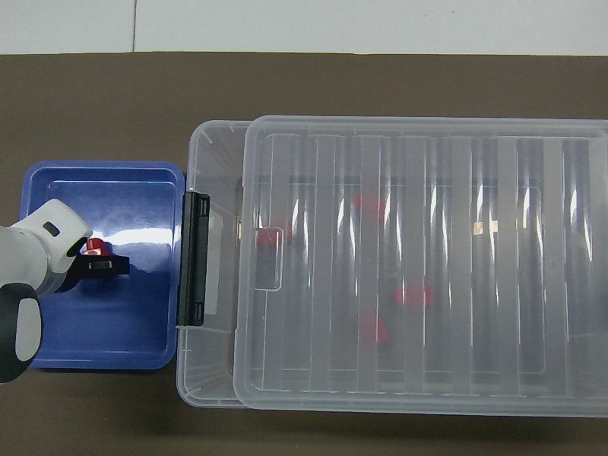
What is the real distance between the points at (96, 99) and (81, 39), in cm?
12.0
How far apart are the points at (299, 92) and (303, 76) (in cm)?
3.0
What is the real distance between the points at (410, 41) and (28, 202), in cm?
69.4
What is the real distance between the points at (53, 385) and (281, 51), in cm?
67.0
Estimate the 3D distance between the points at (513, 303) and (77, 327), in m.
0.676
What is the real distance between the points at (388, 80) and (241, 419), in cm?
61.5
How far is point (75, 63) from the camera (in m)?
0.897
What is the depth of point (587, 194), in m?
0.687
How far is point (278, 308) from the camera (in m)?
0.681
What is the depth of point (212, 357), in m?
0.837
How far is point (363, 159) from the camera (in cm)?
70.0
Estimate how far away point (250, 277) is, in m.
0.679
